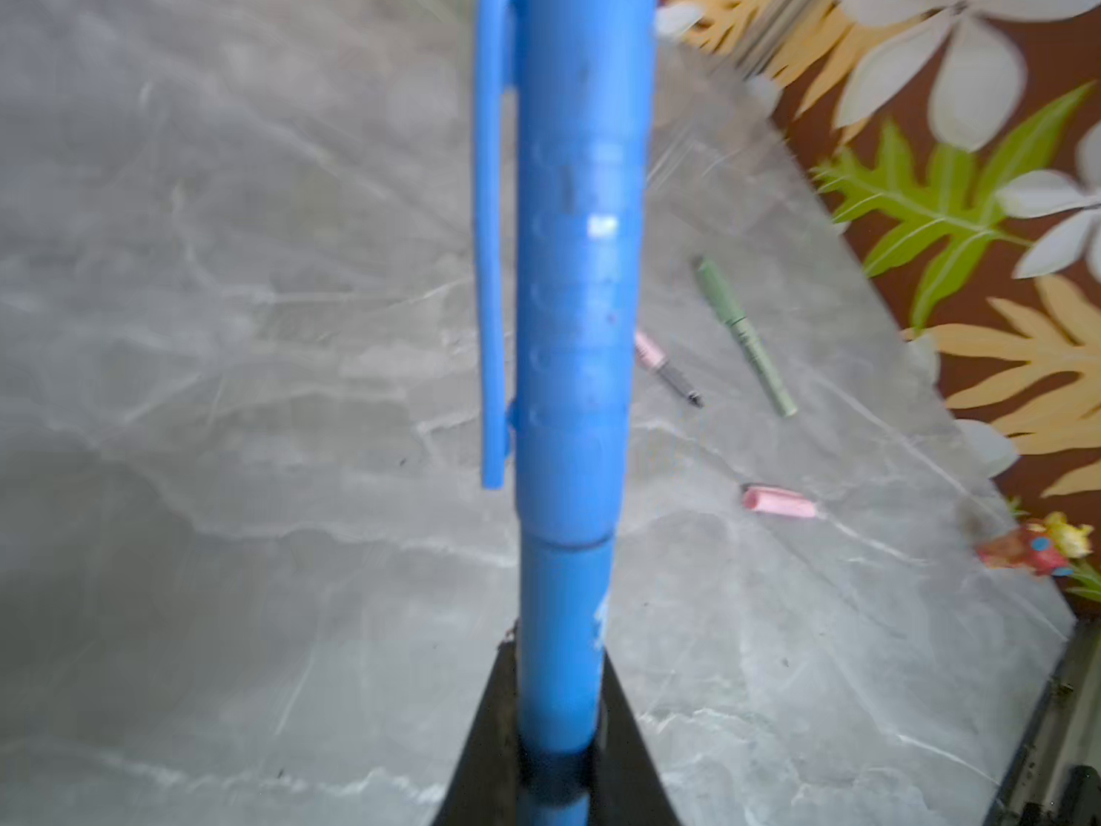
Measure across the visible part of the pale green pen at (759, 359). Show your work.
Actual size ≈ 13.8 cm
Edges: (699, 260), (792, 414)
Size in the image = sqrt((792 - 699)^2 + (414 - 260)^2) = 180 px
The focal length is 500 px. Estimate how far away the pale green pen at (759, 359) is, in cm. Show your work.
Distance from the camera = focal length * actual size / size in the image = 500 * 13.8 / 180 = 38.3 cm
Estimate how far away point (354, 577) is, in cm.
21.0
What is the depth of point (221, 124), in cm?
26.9
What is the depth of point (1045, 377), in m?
0.51
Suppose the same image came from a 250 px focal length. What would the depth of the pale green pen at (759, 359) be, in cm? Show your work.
Distance from the camera = focal length * actual size / size in the image = 250 * 13.8 / 180 = 19.2 cm
